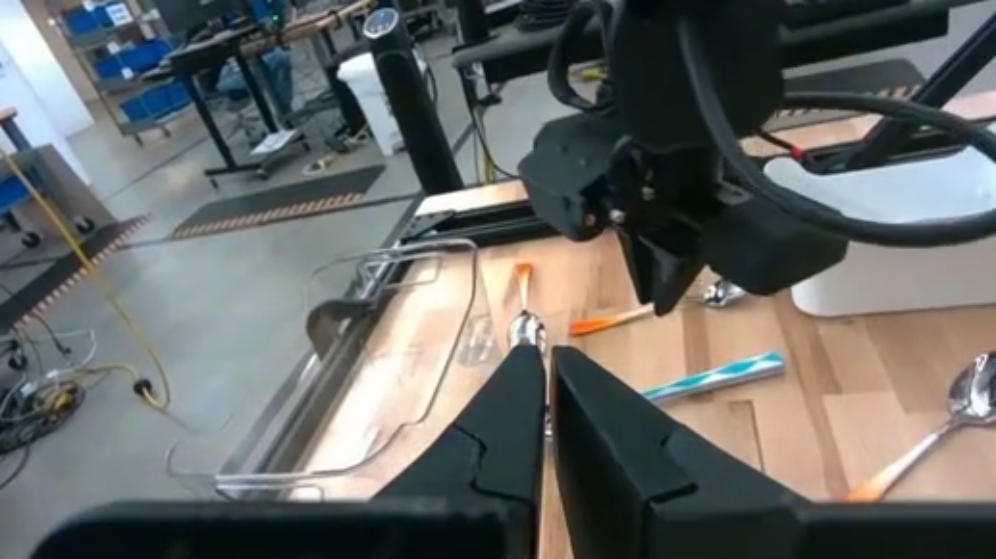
Give the distance from the end effector fingertips to the spoon at pixel x=991, y=388. Reply in plain English.
The distance from the fingertips to the spoon at pixel x=991, y=388 is 39.1 cm.
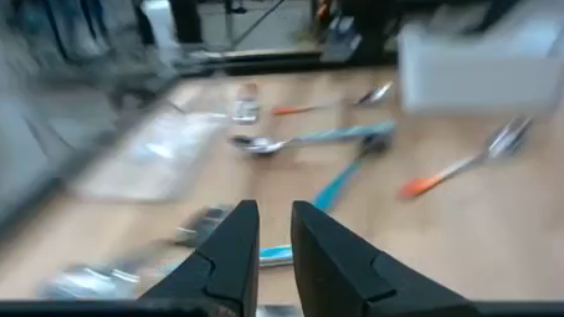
Give the distance from the end effector fingertips to the spoon at pixel x=503, y=143. Reply in plain English.
The distance from the fingertips to the spoon at pixel x=503, y=143 is 40.6 cm.
